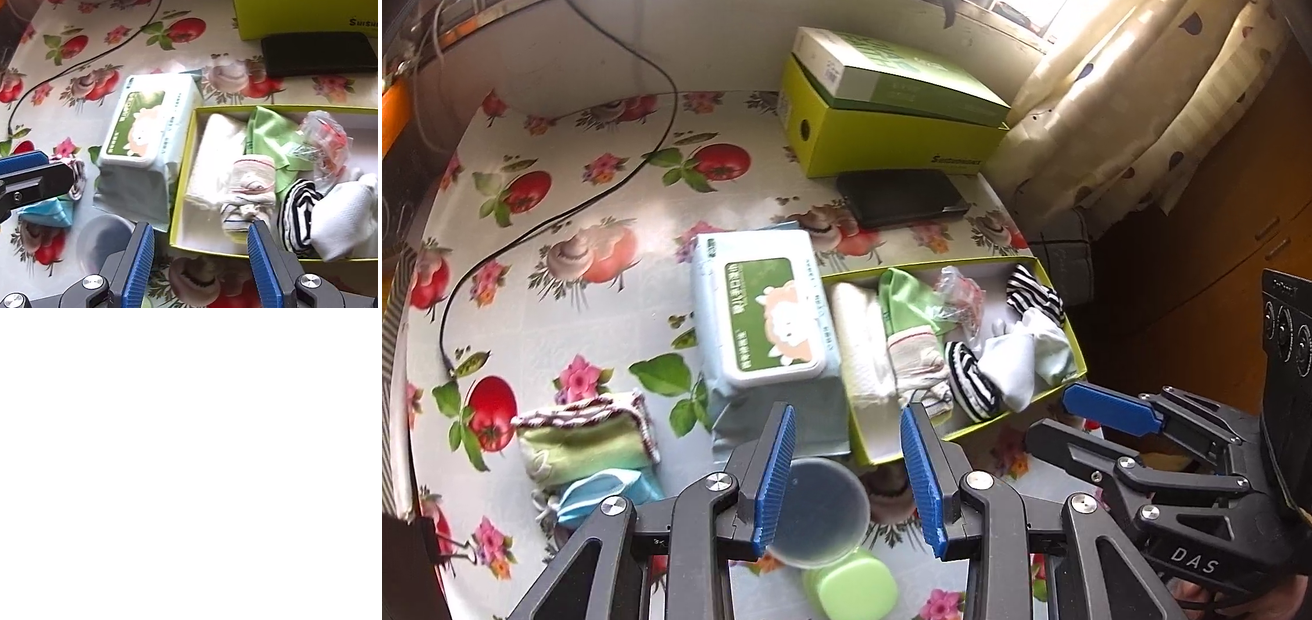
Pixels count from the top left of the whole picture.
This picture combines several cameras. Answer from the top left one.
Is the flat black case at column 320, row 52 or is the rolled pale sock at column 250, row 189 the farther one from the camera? the flat black case
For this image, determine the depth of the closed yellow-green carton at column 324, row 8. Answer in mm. 302 millimetres
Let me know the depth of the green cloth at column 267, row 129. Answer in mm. 273 millimetres
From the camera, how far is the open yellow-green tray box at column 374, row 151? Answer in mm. 252 millimetres
